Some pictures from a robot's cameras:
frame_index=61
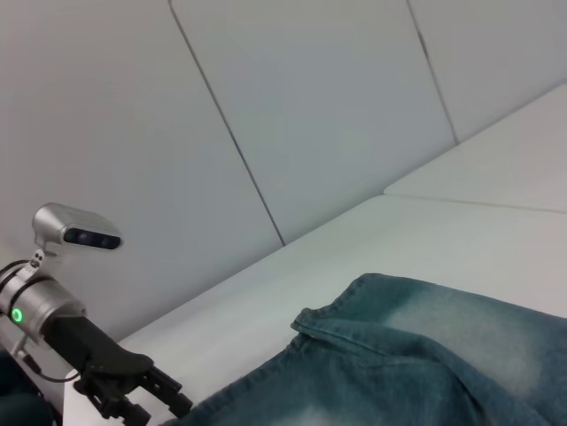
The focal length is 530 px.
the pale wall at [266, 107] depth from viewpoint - 34.6 in
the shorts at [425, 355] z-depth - 16.3 in
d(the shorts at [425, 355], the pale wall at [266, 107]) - 22.1 in
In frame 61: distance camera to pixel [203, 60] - 32.7 in
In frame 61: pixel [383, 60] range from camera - 37.0 in
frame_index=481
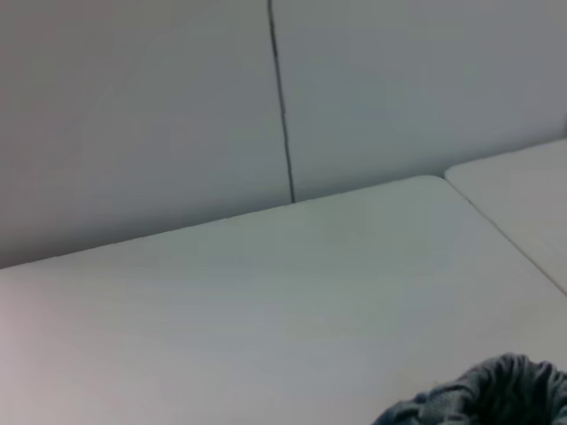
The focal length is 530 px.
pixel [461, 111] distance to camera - 26.6 in
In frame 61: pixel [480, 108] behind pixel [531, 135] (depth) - 5.6 in
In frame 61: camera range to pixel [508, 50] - 40.5 in
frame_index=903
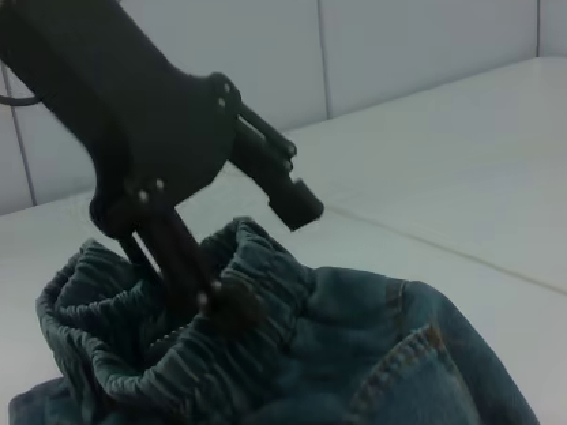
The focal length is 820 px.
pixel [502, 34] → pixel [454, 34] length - 3.6 in
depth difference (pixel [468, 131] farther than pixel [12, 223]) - 4.9 in
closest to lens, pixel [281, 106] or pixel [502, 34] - pixel [281, 106]
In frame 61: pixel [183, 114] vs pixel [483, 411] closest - pixel [483, 411]
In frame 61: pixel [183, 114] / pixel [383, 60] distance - 14.2 in
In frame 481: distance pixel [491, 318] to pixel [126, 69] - 16.8 in
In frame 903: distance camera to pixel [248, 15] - 37.0 in
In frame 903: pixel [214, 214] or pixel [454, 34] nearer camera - pixel [214, 214]
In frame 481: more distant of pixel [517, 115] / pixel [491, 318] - pixel [517, 115]
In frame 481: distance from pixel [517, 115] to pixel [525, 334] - 13.3 in
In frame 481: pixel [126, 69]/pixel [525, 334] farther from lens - pixel [126, 69]
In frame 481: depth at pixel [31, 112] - 21.7 in
